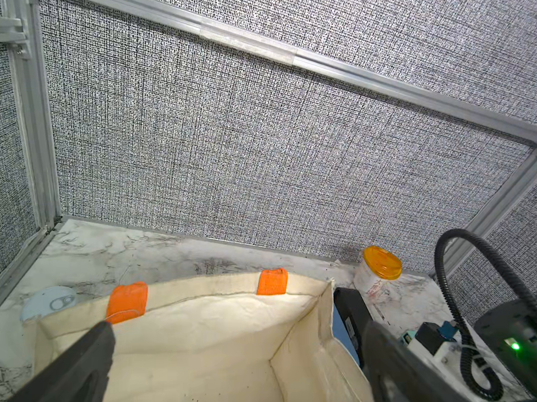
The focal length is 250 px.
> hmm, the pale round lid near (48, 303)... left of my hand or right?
Left, judging by the image.
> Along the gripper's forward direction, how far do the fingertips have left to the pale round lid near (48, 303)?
220 mm ahead.
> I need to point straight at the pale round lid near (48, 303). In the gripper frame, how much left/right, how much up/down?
The gripper should go 293 mm left and 243 mm down.
